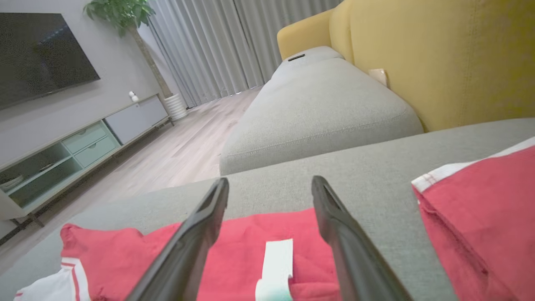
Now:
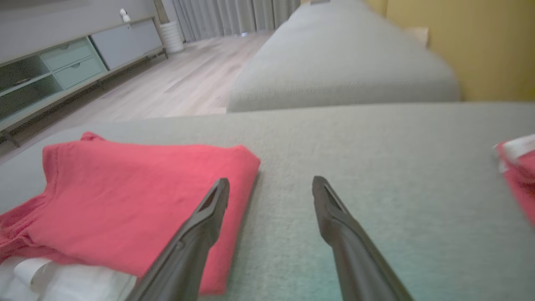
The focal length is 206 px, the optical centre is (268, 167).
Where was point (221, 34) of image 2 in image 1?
[219, 96]
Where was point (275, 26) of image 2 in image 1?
[263, 83]
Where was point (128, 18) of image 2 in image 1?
[136, 98]
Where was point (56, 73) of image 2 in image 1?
[76, 155]
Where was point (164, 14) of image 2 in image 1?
[167, 89]
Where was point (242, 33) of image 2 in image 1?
[237, 93]
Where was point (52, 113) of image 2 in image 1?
[73, 190]
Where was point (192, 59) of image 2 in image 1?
[195, 123]
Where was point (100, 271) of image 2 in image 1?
out of view
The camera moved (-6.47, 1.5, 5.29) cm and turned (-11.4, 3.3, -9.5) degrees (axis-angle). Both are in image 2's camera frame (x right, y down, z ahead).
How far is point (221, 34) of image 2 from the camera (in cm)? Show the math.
Match in image 1: (219, 96)
Lens distortion: small
Without the rotation = (219, 96) rotated by (11.4, -3.3, 9.5) degrees = (218, 35)
Parallax in x = 218 − 221 = -3 px, too small to triangulate
Estimated depth ≈ 337.9 cm
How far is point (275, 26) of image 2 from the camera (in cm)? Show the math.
Match in image 1: (263, 83)
Lens distortion: small
Without the rotation = (263, 83) rotated by (11.4, -3.3, 9.5) degrees = (269, 30)
Parallax in x = 269 − 275 = -6 px, too small to triangulate
Estimated depth ≈ 315.8 cm
